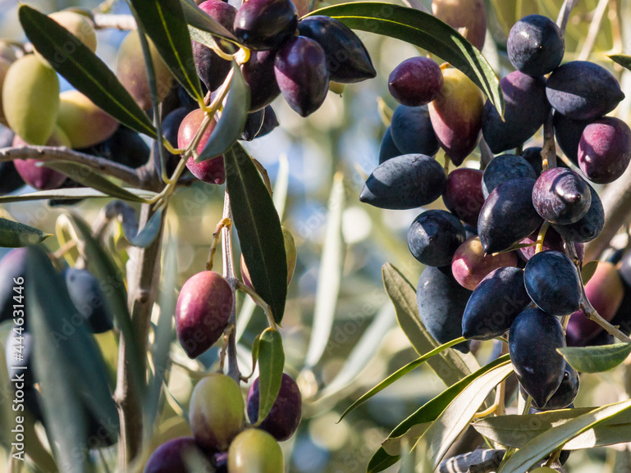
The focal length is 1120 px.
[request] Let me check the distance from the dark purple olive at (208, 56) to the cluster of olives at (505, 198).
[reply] 79 mm
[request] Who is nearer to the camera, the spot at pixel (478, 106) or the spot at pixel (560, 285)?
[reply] The spot at pixel (560, 285)
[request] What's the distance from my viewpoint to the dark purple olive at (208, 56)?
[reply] 269 mm
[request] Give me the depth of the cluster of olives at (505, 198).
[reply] 267 mm
